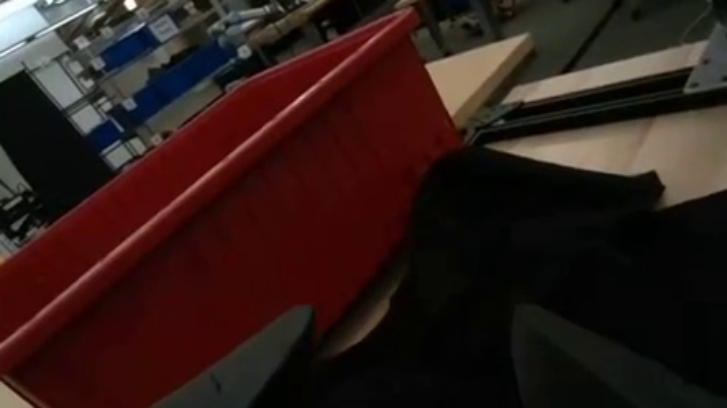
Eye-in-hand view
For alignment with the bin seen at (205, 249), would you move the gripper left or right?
left
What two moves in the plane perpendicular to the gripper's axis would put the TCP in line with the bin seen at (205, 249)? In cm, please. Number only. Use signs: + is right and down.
[-15.4, 11.1]
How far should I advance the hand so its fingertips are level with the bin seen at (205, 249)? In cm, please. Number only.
33.1
